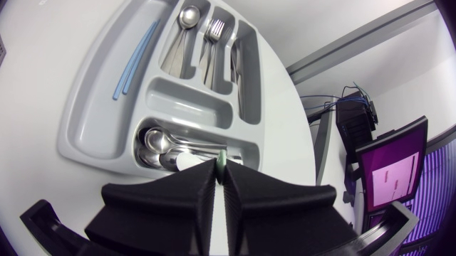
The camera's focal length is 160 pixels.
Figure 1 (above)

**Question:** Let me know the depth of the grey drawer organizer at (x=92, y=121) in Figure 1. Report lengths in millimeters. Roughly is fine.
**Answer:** about 156 mm

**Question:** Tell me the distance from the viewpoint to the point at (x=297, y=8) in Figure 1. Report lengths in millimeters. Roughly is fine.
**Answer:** about 472 mm

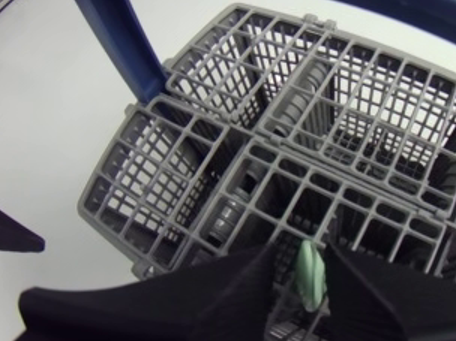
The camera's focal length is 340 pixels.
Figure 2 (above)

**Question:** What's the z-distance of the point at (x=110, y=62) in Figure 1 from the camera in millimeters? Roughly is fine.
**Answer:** about 188 mm

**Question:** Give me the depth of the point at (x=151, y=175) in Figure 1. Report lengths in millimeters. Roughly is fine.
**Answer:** about 157 mm

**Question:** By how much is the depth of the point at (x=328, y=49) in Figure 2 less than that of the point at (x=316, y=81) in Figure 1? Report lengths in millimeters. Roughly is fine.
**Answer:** 708 mm

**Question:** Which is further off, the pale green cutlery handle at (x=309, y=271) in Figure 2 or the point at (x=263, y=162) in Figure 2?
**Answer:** the point at (x=263, y=162) in Figure 2

